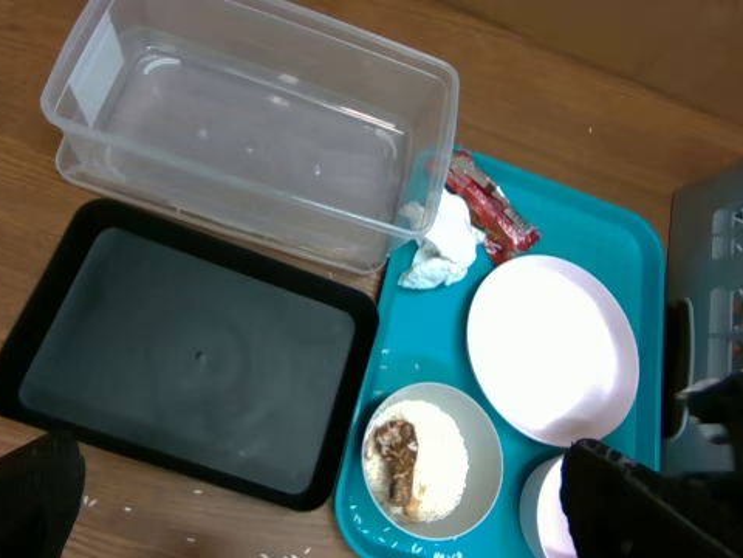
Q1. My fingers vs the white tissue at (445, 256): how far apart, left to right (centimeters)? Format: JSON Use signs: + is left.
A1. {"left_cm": -11.5}

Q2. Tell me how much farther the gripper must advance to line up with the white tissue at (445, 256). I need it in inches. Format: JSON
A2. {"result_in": 14.7}

